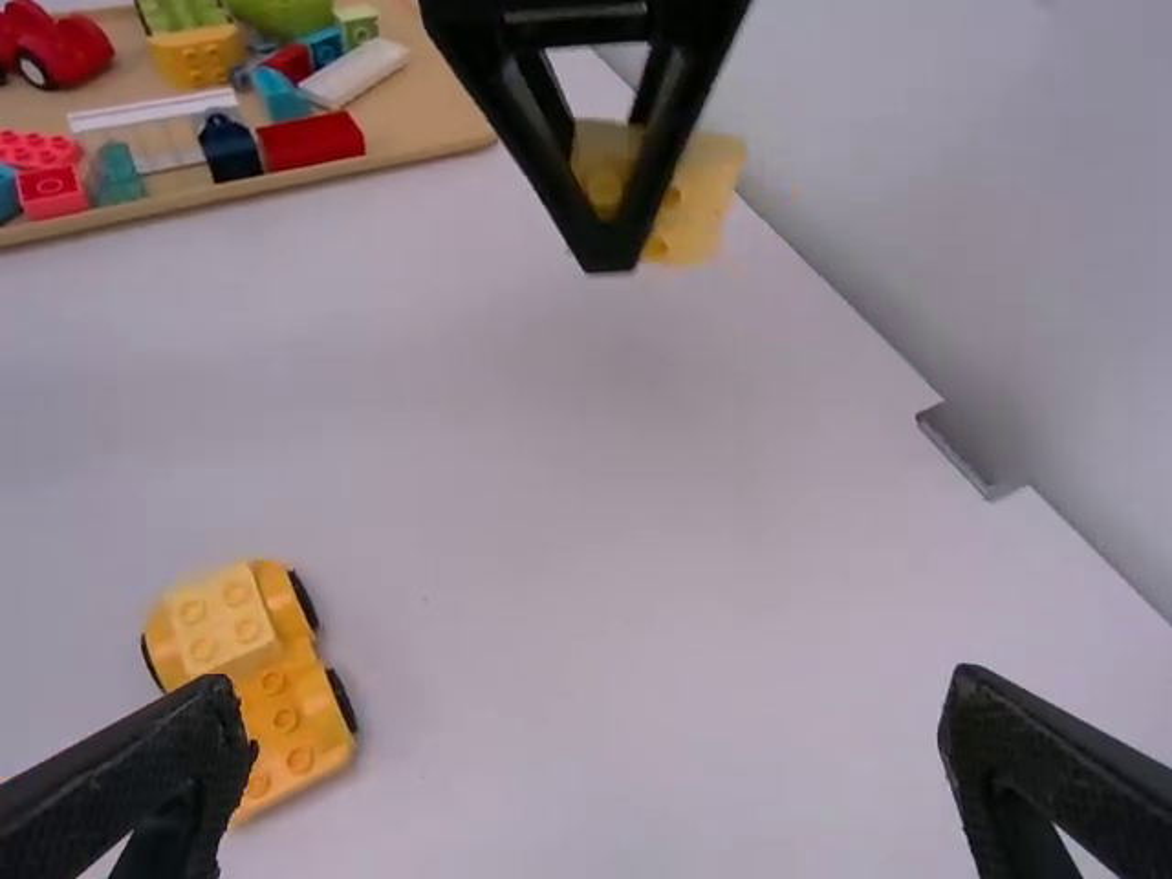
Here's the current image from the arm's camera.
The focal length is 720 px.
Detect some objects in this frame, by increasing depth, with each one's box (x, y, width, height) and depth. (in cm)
- yellow toy car: [141, 560, 218, 262], 26.6 cm
- red toy block: [16, 167, 74, 53], 41.6 cm
- teal toy block: [92, 141, 54, 66], 42.5 cm
- dark blue toy block: [198, 114, 66, 69], 44.1 cm
- red toy block: [256, 112, 110, 60], 46.3 cm
- red toy car: [0, 0, 114, 90], 49.3 cm
- teal toy block: [253, 66, 60, 57], 49.5 cm
- red toy block: [262, 42, 51, 42], 52.1 cm
- white toy block: [298, 38, 110, 72], 53.6 cm
- wooden tray: [0, 0, 494, 249], 54.4 cm
- teal toy block: [300, 26, 44, 44], 54.6 cm

